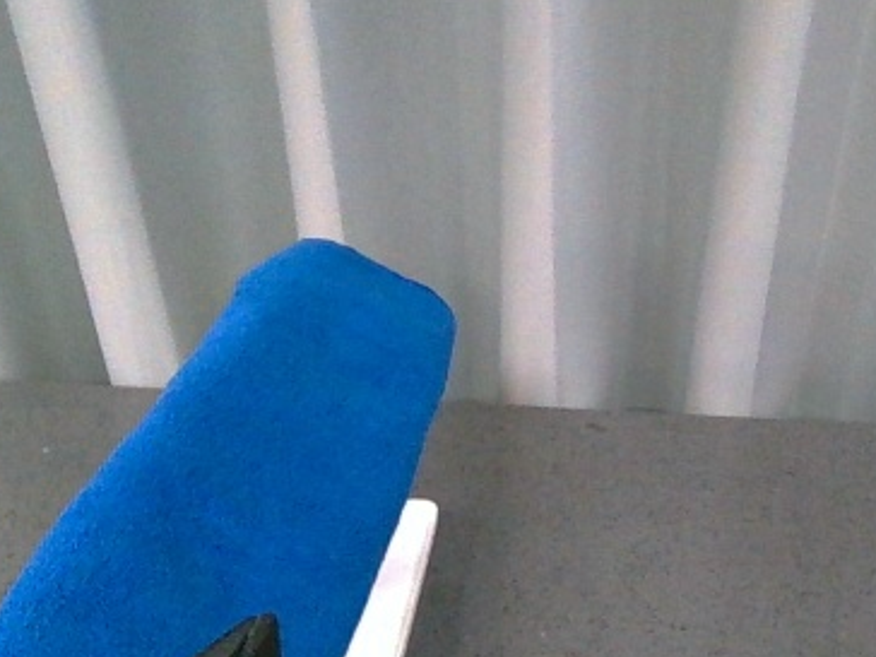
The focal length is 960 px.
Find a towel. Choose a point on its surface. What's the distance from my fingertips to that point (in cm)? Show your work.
Where the fingertips would meet: at (664, 656), depth ≈ 10.2 cm
Towel: at (222, 504), depth ≈ 34.2 cm
Forward = object depth − fingertip depth = 34.2 − 10.2 = 24.0 cm
Right of the fingertips ≈ -13.6 cm
Down from the fingertips ≈ -0.4 cm
Distance = √(forward² + right² + down²) = √(24.0² + (-13.6)² + (-0.4)²) = 27.6 cm
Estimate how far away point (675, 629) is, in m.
0.507
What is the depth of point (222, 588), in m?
0.319
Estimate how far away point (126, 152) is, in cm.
61.5
